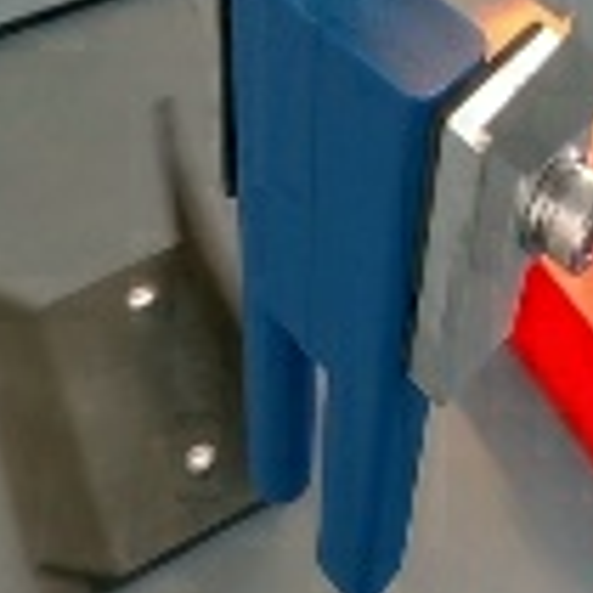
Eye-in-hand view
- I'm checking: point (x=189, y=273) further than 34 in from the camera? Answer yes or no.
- No.
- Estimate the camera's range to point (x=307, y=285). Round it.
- Approximately 5 in.
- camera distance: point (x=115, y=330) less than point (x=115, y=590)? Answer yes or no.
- No.
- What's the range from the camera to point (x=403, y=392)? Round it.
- Approximately 5 in.
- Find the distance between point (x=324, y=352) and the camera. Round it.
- Approximately 6 in.
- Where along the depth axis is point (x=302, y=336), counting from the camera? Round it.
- Approximately 6 in.
